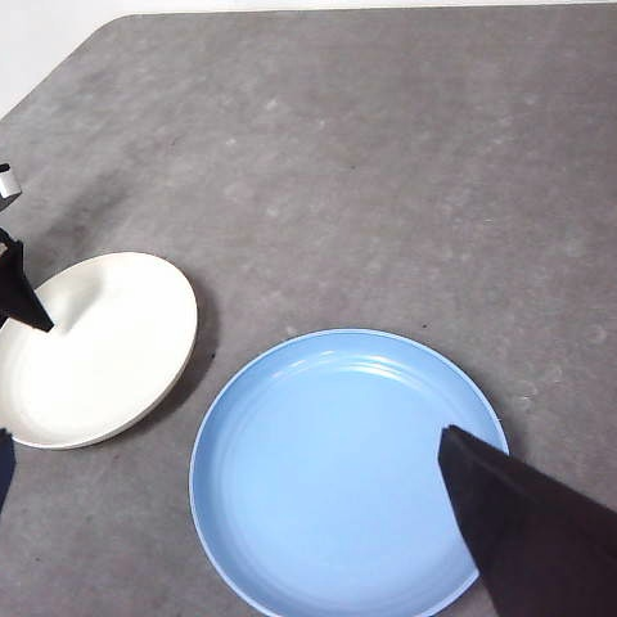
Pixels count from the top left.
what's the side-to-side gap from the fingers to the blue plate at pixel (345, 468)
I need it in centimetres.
7.8 cm to the right
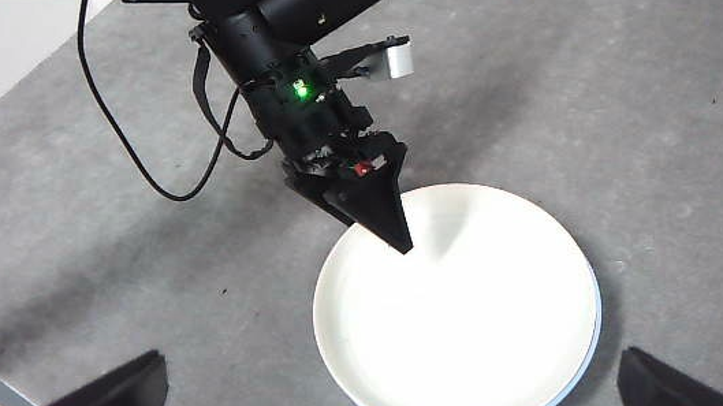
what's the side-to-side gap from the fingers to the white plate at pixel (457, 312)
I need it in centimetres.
4.9 cm to the right
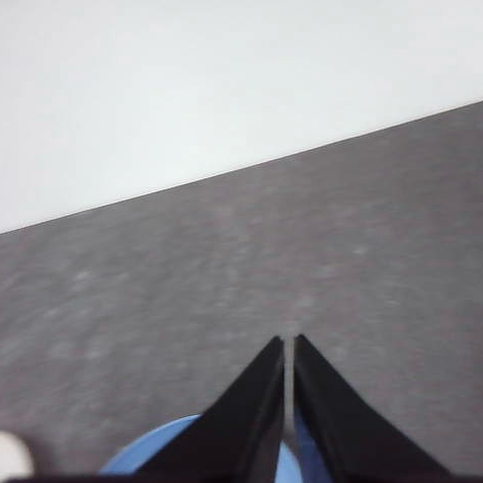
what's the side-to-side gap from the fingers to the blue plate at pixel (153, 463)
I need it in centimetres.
2.1 cm to the left
